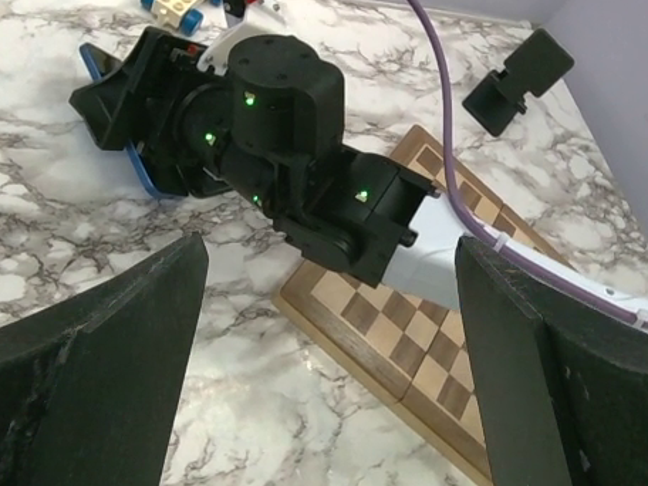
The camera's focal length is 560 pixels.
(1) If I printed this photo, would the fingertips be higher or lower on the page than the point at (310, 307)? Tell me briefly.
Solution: The fingertips are higher in the photo.
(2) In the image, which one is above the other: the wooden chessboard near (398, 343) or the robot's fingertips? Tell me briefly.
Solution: The robot's fingertips appear above the wooden chessboard near (398, 343) in the image.
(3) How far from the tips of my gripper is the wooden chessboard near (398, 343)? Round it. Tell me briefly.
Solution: About 39 centimeters from the wooden chessboard near (398, 343).
